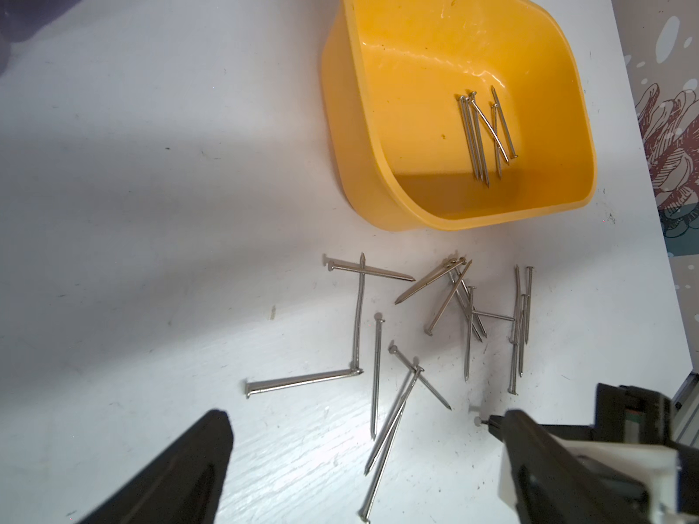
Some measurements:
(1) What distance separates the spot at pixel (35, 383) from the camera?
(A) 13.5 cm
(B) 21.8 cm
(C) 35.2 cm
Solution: (A) 13.5 cm
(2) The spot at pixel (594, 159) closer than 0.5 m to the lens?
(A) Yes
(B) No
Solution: (A) Yes
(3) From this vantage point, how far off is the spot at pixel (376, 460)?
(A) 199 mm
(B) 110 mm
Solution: (A) 199 mm
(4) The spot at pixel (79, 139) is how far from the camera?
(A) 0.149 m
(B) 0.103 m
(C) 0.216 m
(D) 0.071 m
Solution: (A) 0.149 m
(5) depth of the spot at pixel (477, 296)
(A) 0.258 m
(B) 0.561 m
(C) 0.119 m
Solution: (A) 0.258 m
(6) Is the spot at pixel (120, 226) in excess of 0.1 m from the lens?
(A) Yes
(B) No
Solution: (A) Yes
